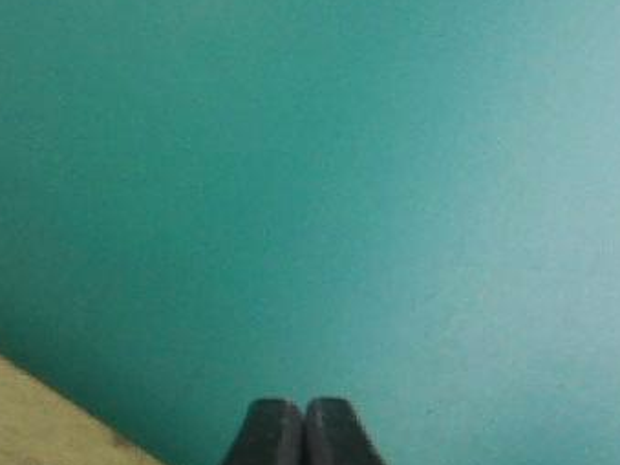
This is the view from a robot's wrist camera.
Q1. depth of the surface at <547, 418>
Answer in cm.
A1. Around 27.6 cm.

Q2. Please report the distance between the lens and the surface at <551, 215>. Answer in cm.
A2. Around 29.0 cm.

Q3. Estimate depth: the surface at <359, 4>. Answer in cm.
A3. Around 32.7 cm.

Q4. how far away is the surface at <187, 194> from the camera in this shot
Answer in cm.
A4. Around 32.5 cm.

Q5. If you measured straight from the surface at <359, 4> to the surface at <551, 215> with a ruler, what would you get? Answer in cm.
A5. Around 10.4 cm.

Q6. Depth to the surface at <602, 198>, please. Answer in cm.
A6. Around 28.7 cm.

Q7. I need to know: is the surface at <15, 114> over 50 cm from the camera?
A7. No.

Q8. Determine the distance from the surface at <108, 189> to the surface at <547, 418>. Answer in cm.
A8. Around 17.3 cm.

